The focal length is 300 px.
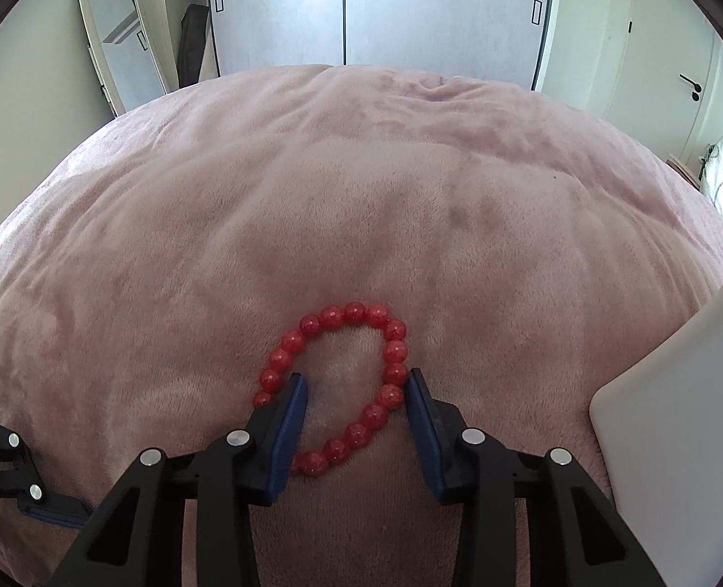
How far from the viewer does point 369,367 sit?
0.349 feet

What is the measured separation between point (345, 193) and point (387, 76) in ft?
0.714

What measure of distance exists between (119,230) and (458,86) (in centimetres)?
31.9

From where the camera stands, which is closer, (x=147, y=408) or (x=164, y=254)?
(x=147, y=408)

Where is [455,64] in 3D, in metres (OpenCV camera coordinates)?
(0.434, -1.057, 1.040)

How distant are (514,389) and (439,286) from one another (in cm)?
5.3

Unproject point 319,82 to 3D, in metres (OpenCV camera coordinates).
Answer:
(-0.044, -0.227, 0.262)

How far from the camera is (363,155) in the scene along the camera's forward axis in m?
0.179

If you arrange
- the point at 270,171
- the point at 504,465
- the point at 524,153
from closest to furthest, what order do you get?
the point at 504,465 < the point at 270,171 < the point at 524,153

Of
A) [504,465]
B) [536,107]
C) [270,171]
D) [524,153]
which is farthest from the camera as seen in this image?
[536,107]

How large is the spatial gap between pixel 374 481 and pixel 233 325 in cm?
7.9

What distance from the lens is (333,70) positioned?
286 millimetres

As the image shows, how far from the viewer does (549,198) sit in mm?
164

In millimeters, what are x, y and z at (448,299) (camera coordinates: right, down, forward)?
(36, 2, 121)

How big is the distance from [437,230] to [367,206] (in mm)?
37

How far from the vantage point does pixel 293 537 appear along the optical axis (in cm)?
7.2

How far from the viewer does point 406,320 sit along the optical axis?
116mm

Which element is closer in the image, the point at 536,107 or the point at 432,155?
the point at 432,155

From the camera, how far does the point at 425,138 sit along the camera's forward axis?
0.657 feet

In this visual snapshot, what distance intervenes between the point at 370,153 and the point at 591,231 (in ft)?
0.510

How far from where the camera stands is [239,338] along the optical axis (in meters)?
0.109

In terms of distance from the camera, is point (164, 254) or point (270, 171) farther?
point (270, 171)

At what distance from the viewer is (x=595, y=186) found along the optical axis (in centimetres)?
18.9
